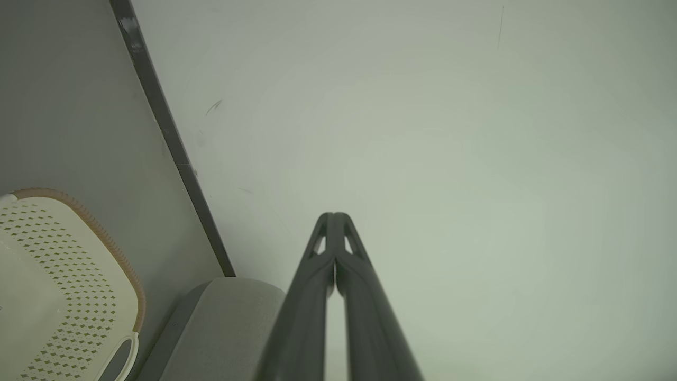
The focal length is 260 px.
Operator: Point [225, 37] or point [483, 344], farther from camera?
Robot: Point [483, 344].
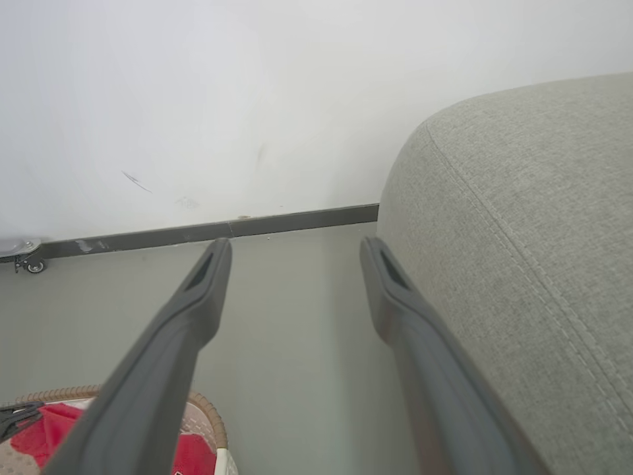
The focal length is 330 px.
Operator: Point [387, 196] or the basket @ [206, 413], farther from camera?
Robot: Point [387, 196].
